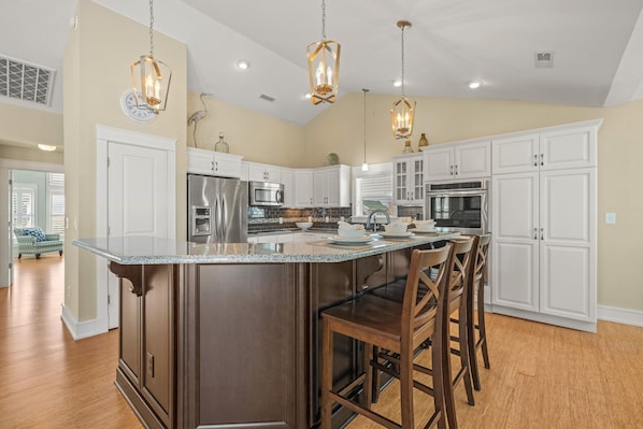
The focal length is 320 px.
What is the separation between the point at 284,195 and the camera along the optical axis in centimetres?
613

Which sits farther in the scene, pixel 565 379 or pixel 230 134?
pixel 230 134

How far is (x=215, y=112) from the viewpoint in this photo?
5.39 m

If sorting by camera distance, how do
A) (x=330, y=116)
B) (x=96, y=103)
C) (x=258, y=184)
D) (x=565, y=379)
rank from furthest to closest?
(x=330, y=116) → (x=258, y=184) → (x=96, y=103) → (x=565, y=379)

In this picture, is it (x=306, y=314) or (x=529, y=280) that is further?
(x=529, y=280)

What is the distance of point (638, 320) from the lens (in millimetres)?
3688

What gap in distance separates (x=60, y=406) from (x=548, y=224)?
15.6 ft

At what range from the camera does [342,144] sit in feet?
21.0

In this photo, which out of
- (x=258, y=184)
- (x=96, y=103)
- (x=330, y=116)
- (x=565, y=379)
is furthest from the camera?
(x=330, y=116)

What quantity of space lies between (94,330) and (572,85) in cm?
559

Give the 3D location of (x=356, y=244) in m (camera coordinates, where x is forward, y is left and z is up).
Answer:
(1.90, -0.20, -0.18)

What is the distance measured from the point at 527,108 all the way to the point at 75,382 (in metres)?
5.61

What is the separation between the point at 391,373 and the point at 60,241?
10.8 meters

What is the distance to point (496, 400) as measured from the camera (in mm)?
2185

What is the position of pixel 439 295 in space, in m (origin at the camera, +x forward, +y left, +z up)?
(1.61, -0.59, -0.40)

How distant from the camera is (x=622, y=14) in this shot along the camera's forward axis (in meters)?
2.19

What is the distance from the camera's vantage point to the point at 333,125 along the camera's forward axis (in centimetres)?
656

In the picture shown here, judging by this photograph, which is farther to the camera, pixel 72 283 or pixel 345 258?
pixel 72 283

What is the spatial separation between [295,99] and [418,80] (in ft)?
8.27

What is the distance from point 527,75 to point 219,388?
397cm

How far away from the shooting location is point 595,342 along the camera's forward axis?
3232mm

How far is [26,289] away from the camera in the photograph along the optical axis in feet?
16.8

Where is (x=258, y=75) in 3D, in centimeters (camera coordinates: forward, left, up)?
(503, 99, 217)
